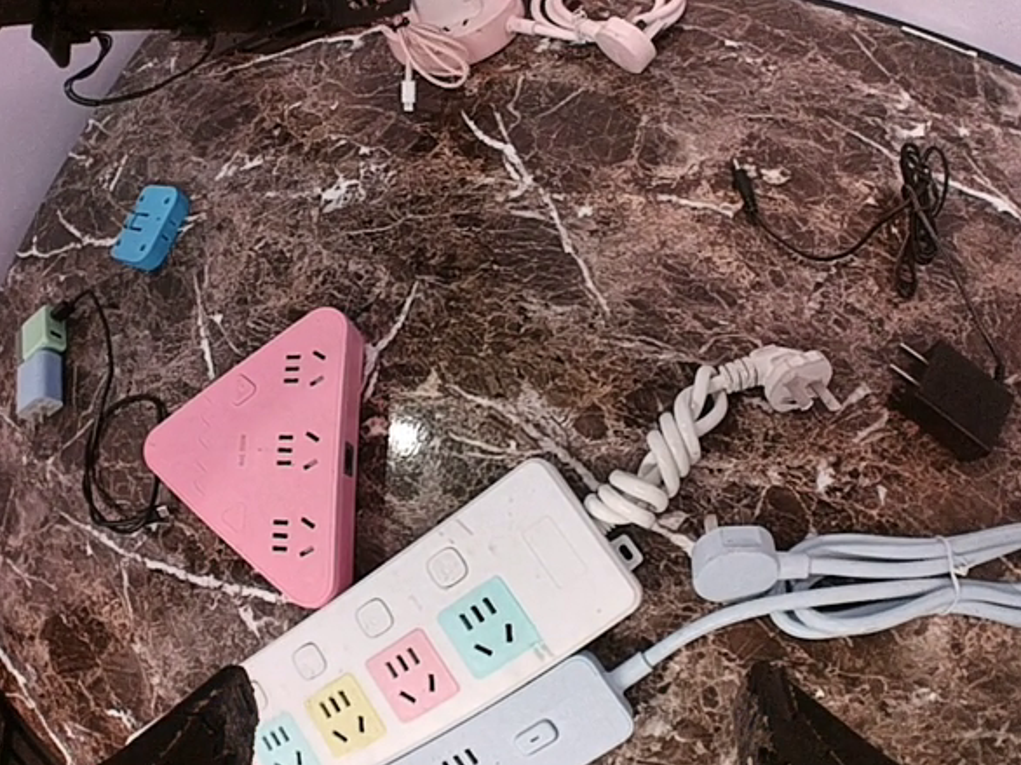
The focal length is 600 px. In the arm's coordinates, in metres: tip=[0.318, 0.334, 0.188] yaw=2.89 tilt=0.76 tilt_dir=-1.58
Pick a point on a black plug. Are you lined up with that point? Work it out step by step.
Black plug: at (945, 392)
Spot straight below the gripper: (577, 630)
Gap right in the image ~ 0.174 m
Gap up in the image ~ 0.088 m
Image right, in the arm's axes = (cos(yaw), sin(yaw)) = (cos(2.89), sin(2.89)) = (-0.969, 0.249)
Image up, in the arm's axes = (-sin(yaw), cos(yaw)) = (-0.249, -0.969)
Move = gap right * image right + gap up * image up = 0.174 * (-0.969, 0.249) + 0.088 * (-0.249, -0.969) = (-0.191, -0.042) m
Target = tip + move = (0.318, 0.334) + (-0.191, -0.042) = (0.127, 0.292) m
Length of the move = sqrt((-0.191)**2 + (-0.042)**2) = 0.196 m
Lined up (within 0.02 m)? 0.196 >= 0.02, so no
